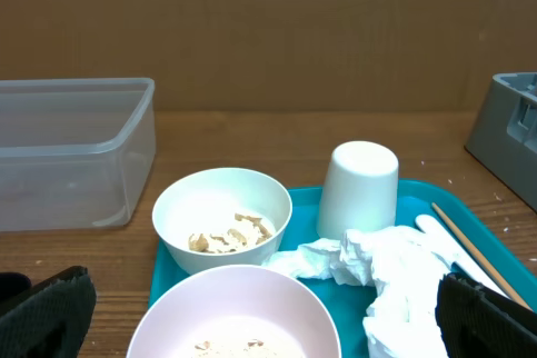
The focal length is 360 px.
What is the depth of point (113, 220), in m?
0.359
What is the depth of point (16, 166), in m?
0.305
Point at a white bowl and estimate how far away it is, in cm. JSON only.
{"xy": [241, 302], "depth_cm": 25.3}
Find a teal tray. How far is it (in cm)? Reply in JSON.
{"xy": [348, 300], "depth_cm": 28.5}
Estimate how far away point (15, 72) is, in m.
0.577
